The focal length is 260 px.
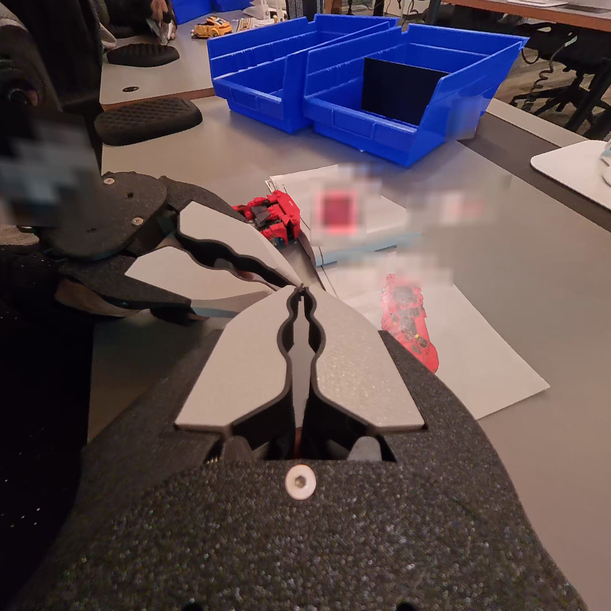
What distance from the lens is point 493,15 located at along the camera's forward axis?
57.40 inches

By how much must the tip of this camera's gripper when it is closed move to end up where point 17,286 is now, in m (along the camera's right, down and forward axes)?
(-0.228, -0.006, 0.060)

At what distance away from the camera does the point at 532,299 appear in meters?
0.250

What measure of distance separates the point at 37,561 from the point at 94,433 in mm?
68

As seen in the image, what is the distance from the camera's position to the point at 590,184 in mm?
346

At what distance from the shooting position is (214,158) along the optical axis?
419 mm

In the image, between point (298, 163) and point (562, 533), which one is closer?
point (562, 533)

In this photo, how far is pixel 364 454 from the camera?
0.058 meters

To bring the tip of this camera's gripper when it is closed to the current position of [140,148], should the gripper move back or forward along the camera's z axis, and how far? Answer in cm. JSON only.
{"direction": "forward", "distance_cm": 29.7}

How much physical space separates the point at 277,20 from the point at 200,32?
0.254 meters

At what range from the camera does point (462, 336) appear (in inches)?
9.02

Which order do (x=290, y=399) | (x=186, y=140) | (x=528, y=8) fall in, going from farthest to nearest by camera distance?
(x=528, y=8) > (x=186, y=140) > (x=290, y=399)

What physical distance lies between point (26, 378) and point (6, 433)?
0.139 ft

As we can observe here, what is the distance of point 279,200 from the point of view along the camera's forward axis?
0.298 m

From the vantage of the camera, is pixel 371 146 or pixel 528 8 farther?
pixel 528 8

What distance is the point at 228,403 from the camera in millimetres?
69

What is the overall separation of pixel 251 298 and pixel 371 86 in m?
0.526

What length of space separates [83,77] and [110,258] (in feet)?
2.762

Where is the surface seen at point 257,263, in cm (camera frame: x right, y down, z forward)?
(-2.9, -2.5, 15.4)

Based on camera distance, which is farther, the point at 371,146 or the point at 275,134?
the point at 275,134

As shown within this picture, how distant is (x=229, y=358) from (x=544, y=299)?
307mm

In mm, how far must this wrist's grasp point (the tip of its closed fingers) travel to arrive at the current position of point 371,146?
356

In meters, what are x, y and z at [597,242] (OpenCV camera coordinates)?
(0.331, -0.071, 0.291)

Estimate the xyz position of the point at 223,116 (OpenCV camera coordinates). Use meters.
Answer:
(-0.163, -0.374, 0.508)

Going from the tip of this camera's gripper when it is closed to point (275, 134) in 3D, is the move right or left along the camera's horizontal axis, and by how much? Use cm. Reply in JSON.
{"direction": "left", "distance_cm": 5.2}

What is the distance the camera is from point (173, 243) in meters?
0.172

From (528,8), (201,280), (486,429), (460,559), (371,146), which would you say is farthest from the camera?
(528,8)
